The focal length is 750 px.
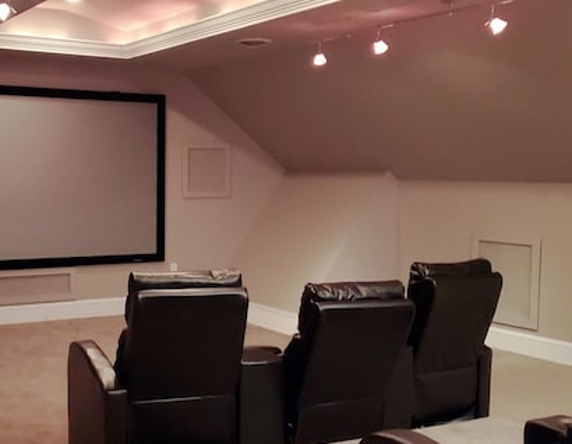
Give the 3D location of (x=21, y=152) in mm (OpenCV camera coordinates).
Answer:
(-2524, -661, 7208)

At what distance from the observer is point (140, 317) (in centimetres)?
310

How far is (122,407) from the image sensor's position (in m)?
3.22

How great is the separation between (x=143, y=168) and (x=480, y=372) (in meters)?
4.64

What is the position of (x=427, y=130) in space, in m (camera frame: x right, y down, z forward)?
(1.19, -0.77, 6.31)

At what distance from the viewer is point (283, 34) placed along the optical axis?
5502mm

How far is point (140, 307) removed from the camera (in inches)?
121

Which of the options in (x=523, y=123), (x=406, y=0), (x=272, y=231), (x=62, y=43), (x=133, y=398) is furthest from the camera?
(x=272, y=231)

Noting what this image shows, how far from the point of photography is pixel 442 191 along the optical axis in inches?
272

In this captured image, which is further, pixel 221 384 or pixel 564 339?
pixel 564 339

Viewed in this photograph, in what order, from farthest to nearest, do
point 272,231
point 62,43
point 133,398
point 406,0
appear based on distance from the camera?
point 272,231, point 62,43, point 406,0, point 133,398

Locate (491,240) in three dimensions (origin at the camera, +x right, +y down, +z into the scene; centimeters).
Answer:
(175, 16, 643)

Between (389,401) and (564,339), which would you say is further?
(564,339)

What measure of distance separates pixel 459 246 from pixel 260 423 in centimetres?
369

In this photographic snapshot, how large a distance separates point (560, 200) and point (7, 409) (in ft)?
13.9

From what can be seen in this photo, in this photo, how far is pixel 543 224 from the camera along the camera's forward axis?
19.7 feet

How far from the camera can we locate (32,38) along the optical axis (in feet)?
21.5

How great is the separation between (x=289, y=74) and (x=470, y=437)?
3.82 m

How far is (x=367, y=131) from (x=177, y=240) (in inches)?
98.1

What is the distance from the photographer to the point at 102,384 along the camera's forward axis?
325 centimetres

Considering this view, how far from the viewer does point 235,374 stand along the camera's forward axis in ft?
11.2

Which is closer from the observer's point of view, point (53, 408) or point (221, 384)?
point (221, 384)

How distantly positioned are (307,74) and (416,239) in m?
1.93
